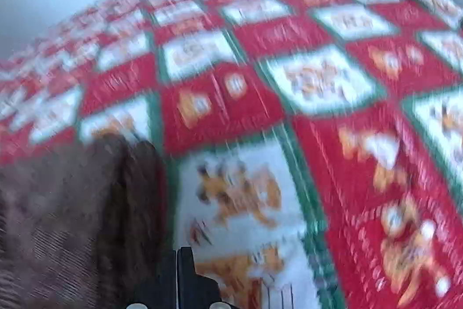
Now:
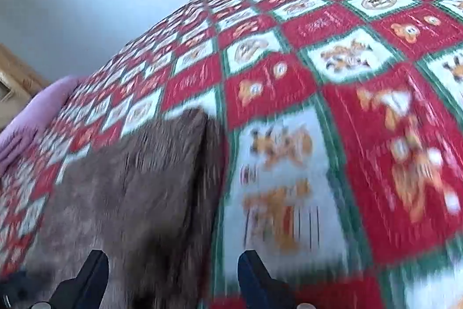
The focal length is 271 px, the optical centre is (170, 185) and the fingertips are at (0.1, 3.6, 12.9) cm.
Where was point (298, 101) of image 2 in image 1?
[258, 130]
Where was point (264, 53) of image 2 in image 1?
[212, 58]
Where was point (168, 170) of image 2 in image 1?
[75, 216]
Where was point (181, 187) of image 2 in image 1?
[92, 246]
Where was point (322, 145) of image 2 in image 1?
[294, 198]
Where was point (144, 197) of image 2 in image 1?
[50, 252]
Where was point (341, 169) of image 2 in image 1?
[321, 237]
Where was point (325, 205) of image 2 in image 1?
[302, 286]
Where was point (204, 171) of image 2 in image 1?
[129, 222]
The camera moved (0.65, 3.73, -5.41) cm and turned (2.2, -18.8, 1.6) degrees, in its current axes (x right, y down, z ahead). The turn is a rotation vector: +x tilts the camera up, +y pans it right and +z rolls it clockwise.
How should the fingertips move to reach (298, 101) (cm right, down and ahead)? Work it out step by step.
Same point in image 1: (258, 130)
Lens distortion: too large to triangulate
Depth ≈ 20.3 cm
Right of the camera ≈ 10.8 cm
Down from the camera ≈ -7.0 cm
Offset = (right, down, depth) − fingertips = (10.8, -7.0, 20.3) − (0.1, 3.6, 12.9) = (10.7, -10.6, 7.4) cm
Between the fingers? no
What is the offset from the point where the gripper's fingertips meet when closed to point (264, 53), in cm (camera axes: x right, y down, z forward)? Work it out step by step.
Same point in image 1: (212, 58)
Lens distortion: too large to triangulate
Depth ≈ 28.1 cm
Right of the camera ≈ 11.1 cm
Down from the camera ≈ -15.6 cm
Offset = (right, down, depth) − fingertips = (11.1, -15.6, 28.1) − (0.1, 3.6, 12.9) = (11.0, -19.2, 15.2) cm
Between the fingers? no
